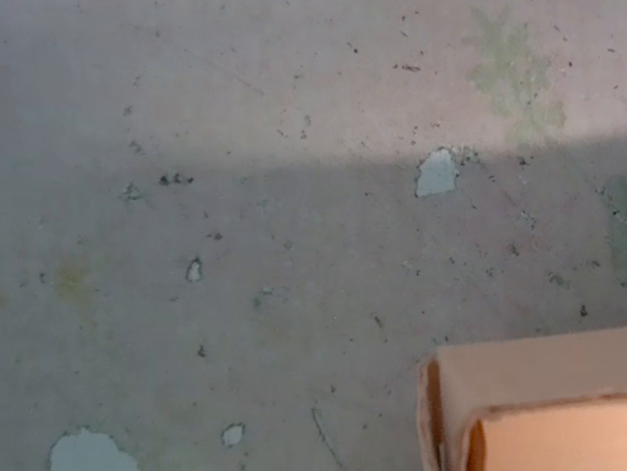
Work out how far the spot at 13,40 is from the spot at 538,155. In inches, please. 4.9 in
Give me the depth of the spot at 13,40. In inches, please. 6.0 in
Judge whether the spot at 538,155 lies more than 3 in away from the camera. Return a boolean. true
does the spot at 290,38 exceed 4 in in distance from the camera
Return a boolean. true
